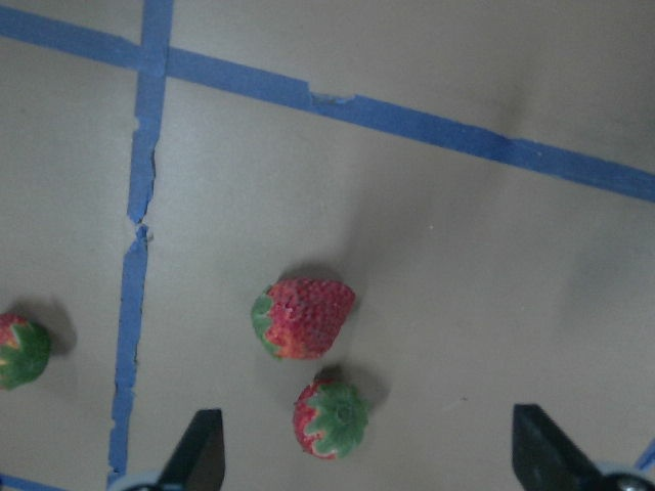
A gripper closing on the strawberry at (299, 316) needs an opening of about 3.5 centimetres.
